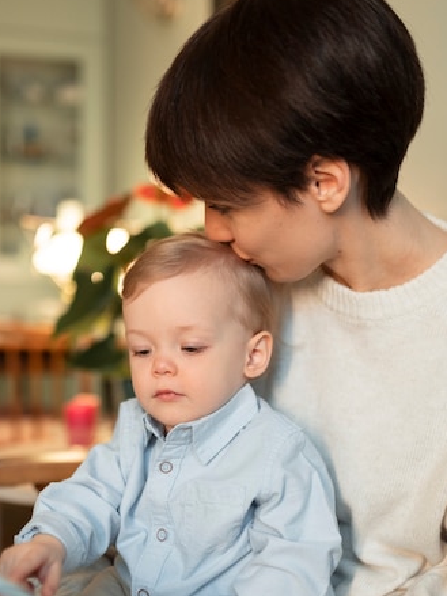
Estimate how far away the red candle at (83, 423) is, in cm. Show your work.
Opposite edges: (83, 393), (77, 445)
Real size ≈ 13.3 cm
Size in pixels = √((83 - 77)² + (445 - 393)²) = 52 px
Focal length ≈ 970 px
Distance from the camera = focal length × real size / size in pixels = 970 × 13.3 / 52 = 248.1 cm
